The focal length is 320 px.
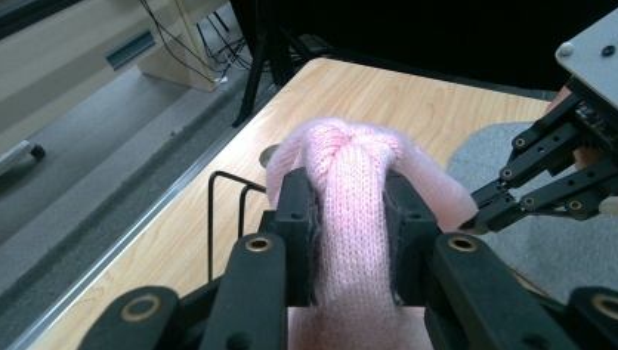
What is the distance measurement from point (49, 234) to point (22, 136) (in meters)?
0.371

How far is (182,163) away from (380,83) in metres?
1.019

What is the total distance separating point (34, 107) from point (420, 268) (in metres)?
1.338

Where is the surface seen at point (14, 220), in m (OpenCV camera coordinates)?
(-1.140, 0.177, 1.233)

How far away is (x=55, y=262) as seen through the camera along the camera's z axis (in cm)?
109.0

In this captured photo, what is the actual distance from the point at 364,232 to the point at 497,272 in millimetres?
33

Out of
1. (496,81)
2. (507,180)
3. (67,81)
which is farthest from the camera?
(496,81)

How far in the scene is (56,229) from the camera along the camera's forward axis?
1.177m

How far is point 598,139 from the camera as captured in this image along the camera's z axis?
0.596 feet

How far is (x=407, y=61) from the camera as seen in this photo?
1.382 metres

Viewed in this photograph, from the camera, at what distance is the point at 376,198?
90 millimetres

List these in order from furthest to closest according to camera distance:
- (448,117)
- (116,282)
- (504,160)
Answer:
1. (448,117)
2. (504,160)
3. (116,282)

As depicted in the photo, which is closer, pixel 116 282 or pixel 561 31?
pixel 116 282

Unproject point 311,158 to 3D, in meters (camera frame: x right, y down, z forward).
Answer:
(0.001, -0.005, 0.108)

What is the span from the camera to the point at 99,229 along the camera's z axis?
1151mm

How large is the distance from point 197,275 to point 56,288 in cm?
99.7

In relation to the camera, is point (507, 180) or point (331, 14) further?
point (331, 14)

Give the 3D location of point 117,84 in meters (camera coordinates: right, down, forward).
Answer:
(-1.062, -0.501, 1.771)

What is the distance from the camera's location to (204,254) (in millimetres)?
367

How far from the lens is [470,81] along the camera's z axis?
51.29 inches

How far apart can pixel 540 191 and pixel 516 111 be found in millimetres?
306

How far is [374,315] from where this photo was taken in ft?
0.267

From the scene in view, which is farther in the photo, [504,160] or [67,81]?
[67,81]
